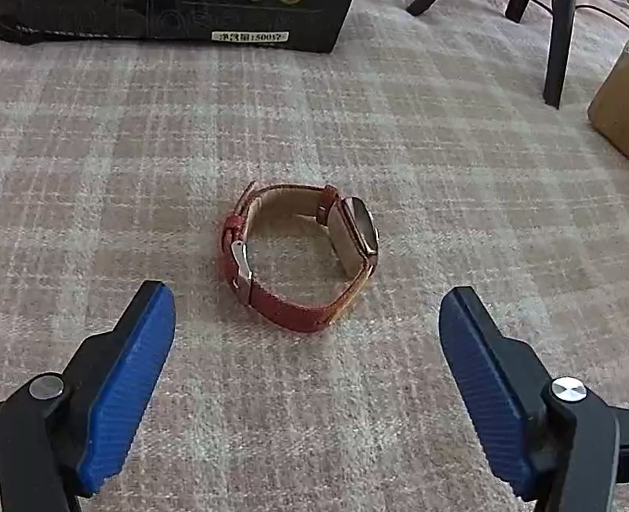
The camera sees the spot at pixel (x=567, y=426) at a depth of 7.0 centimetres.
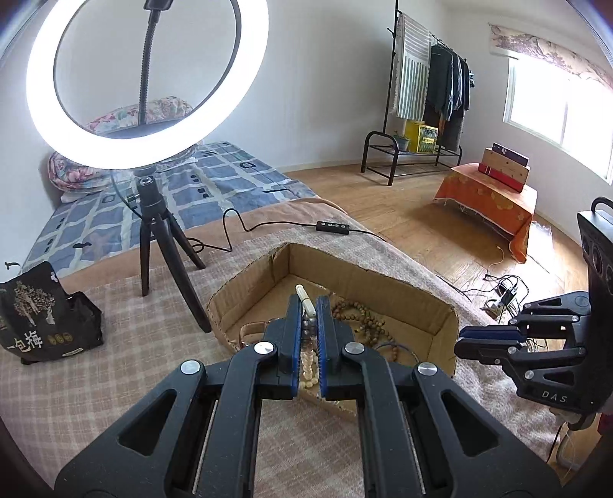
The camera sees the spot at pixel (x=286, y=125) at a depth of 160.0 centimetres.
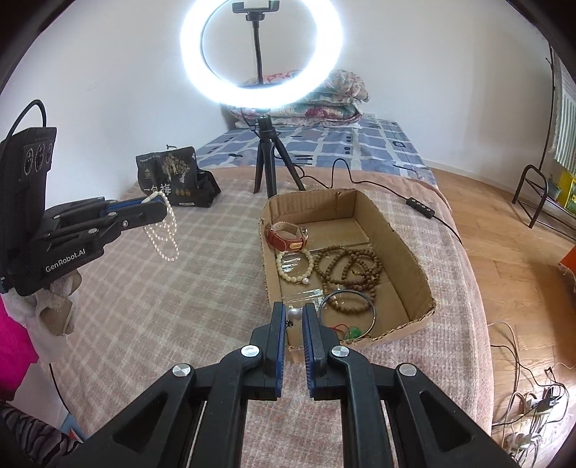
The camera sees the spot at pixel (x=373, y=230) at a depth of 33.5 centimetres.
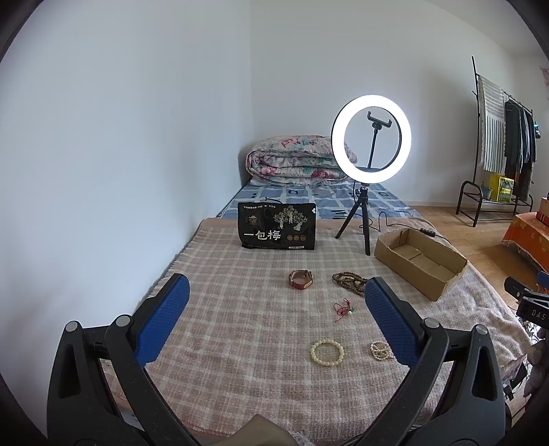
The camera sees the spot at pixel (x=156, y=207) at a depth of 52.0 centimetres.
